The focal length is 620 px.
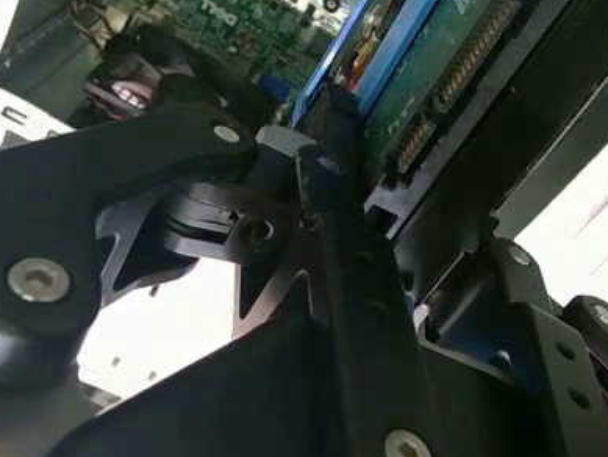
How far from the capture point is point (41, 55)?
1.107 ft

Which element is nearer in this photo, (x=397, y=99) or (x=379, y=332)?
(x=379, y=332)

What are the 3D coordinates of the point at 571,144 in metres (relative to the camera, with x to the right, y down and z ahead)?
(0.123, -0.038, 0.275)

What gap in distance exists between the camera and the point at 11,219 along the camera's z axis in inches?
2.97

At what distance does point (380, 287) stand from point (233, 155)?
0.123 ft

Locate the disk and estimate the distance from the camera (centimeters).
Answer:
[469, 24], 11.4 centimeters

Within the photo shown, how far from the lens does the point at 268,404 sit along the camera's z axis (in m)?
0.072

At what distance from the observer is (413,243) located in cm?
13.2

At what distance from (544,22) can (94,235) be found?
0.272ft

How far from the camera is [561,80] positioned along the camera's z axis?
110 mm

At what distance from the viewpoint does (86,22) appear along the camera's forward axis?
37.7cm

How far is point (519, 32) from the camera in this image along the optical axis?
0.352 ft

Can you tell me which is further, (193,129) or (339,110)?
(339,110)

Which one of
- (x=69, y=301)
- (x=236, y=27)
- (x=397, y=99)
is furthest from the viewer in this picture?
(x=236, y=27)

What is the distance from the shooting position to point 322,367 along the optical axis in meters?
0.075

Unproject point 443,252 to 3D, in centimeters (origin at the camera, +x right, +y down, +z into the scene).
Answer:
(3.0, 0.5, 13.3)

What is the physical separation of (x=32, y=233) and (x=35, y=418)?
0.021 metres
